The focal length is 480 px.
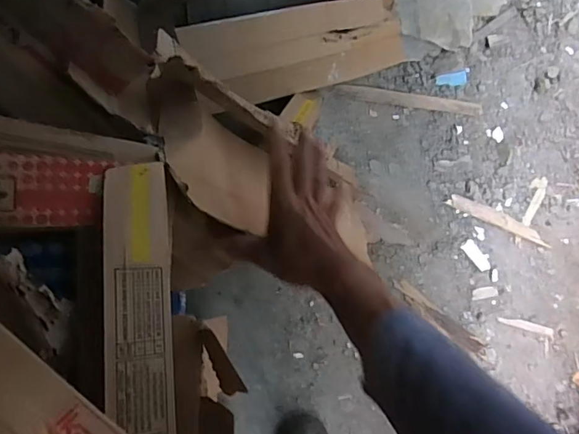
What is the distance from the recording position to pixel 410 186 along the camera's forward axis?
3.298 feet

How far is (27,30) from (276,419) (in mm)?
778

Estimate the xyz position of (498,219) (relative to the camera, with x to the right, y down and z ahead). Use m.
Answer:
(0.433, 0.005, 1.020)

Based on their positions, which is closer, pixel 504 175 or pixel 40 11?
pixel 40 11

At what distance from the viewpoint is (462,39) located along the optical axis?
1017 mm

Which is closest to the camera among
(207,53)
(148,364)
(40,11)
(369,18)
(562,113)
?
(148,364)

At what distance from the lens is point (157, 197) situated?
1.443 feet

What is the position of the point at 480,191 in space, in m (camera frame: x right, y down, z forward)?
(0.396, -0.052, 1.019)

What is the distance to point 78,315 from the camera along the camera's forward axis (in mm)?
442

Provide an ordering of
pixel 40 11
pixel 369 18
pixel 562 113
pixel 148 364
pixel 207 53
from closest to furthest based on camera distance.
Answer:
1. pixel 148 364
2. pixel 40 11
3. pixel 207 53
4. pixel 369 18
5. pixel 562 113

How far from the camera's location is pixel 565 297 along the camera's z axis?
1.022 meters

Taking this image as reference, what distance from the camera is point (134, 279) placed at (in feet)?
1.362

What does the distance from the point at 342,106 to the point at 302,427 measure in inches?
24.84

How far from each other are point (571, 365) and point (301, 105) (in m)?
0.768

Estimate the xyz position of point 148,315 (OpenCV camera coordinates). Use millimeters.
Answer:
(-122, 86, 417)

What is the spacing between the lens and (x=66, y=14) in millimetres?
467

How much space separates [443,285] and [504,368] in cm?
21.2

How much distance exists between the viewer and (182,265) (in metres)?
0.571

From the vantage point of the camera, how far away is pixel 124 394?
396 mm

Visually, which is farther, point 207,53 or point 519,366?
point 519,366

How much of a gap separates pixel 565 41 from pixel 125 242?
104.3cm

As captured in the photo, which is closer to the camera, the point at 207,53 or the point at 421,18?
the point at 207,53

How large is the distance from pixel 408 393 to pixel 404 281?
2.117ft
